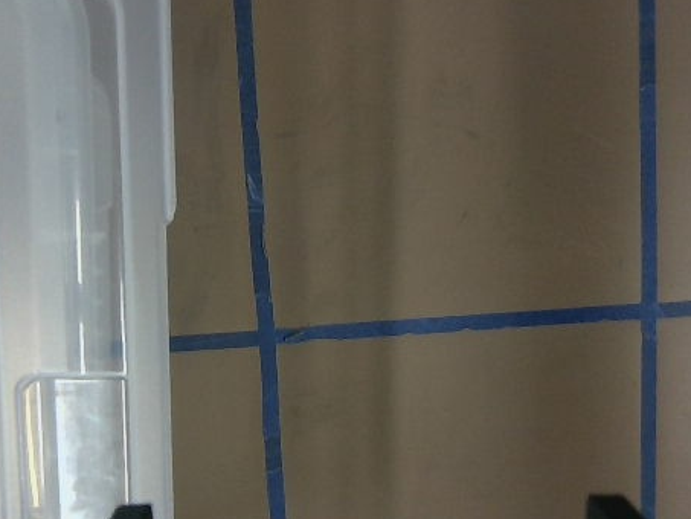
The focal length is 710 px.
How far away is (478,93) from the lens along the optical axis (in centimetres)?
42.4

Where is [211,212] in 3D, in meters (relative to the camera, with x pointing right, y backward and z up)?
(-0.079, -0.417, 0.028)

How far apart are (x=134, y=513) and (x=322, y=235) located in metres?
0.296

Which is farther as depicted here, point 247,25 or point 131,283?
point 247,25

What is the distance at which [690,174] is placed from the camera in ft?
1.454

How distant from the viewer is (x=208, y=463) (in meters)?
0.434

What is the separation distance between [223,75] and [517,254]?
0.206 meters

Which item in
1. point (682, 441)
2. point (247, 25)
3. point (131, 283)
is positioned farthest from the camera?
point (682, 441)

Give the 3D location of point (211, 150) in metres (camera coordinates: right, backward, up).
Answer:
(-0.079, -0.412, 0.064)

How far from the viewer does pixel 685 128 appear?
439 millimetres

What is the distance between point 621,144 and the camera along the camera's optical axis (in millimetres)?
437

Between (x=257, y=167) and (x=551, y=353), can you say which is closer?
(x=257, y=167)

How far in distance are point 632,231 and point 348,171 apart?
179mm

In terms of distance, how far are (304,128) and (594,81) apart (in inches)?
6.90

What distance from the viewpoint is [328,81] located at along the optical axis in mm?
415

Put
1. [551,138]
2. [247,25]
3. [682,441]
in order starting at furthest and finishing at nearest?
[682,441]
[551,138]
[247,25]

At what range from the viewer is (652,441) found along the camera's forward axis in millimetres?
461

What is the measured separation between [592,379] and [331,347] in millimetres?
165

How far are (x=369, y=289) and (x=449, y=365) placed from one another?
6.9cm

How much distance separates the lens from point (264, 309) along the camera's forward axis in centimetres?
42.7

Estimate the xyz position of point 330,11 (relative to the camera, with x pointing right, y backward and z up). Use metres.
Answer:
(-0.009, -0.410, 0.143)

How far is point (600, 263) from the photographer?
444 millimetres
